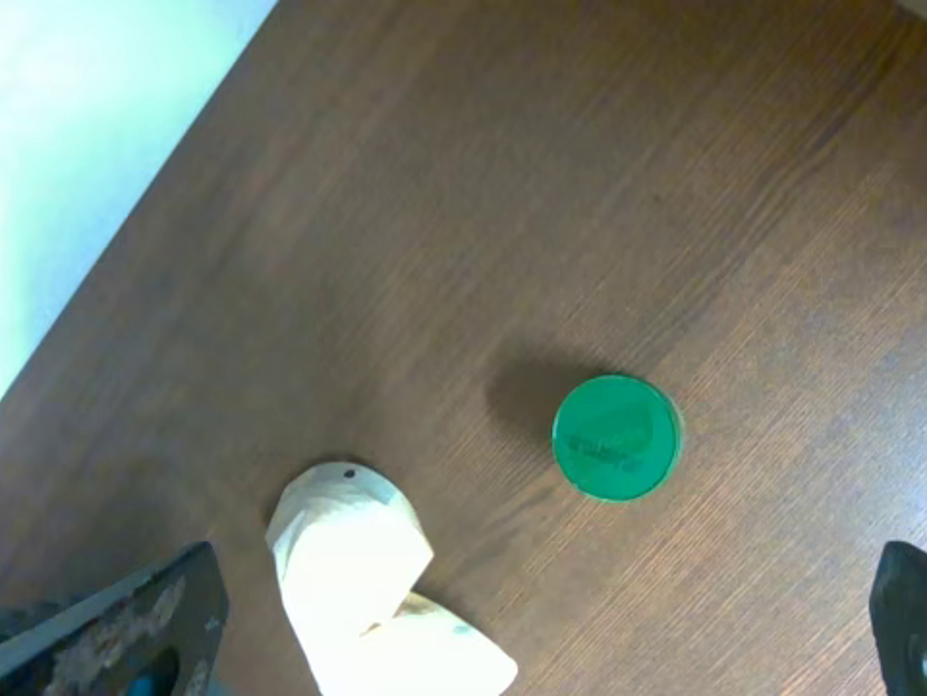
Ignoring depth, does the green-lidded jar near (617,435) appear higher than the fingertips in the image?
yes
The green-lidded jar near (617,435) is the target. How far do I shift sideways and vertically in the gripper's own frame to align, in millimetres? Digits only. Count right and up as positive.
[31, -108]
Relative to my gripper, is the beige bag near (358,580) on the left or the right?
left
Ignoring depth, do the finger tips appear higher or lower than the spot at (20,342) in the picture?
lower
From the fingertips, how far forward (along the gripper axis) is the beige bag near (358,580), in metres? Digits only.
0.219
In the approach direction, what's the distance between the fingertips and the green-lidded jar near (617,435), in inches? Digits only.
8.2
